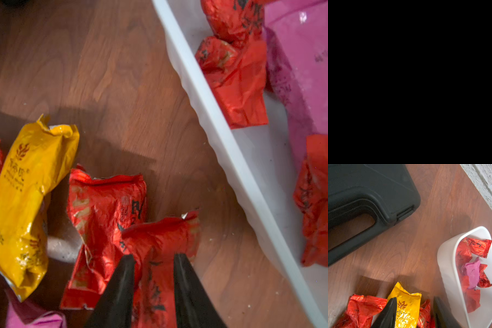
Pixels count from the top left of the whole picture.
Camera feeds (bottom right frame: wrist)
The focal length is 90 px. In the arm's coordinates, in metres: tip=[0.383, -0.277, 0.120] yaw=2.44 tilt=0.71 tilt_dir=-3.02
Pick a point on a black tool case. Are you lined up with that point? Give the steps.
Black tool case: at (343, 192)
Spot straight below the gripper: (389, 276)
Gap right in the picture ≈ -0.068 m
Gap up in the picture ≈ 0.108 m
Picture right, in the arm's axes = (cos(yaw), sin(yaw)) = (cos(2.44), sin(2.44)) = (-0.764, 0.645)
Picture up, in the arm's axes = (-sin(yaw), cos(yaw)) = (-0.645, -0.764)
Move = gap right * picture right + gap up * picture up = -0.068 * (-0.764, 0.645) + 0.108 * (-0.645, -0.764) = (-0.018, -0.126) m
Goal = tip + move = (0.383, -0.277) + (-0.018, -0.126) = (0.365, -0.403) m
Distance to move = sqrt((-0.018)^2 + (-0.126)^2) = 0.127 m
Lined up (within 0.02 m)? 0.127 >= 0.02, so no
